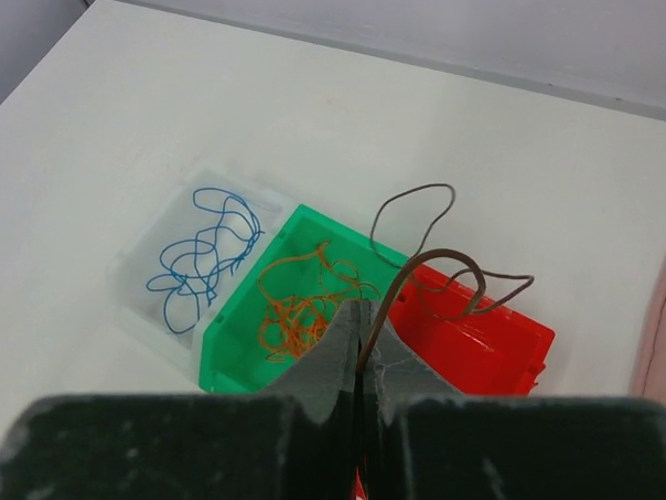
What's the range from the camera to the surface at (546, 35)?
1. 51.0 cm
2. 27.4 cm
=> 1.
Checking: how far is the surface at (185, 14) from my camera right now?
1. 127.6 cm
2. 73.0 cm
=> 2.
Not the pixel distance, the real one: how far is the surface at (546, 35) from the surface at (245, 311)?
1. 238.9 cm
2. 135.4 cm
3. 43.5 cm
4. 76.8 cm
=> 3.
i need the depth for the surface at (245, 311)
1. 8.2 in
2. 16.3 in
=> 2.
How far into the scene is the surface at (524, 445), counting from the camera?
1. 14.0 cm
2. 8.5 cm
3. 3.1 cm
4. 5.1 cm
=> 3.
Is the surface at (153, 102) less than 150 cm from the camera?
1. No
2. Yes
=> 2.
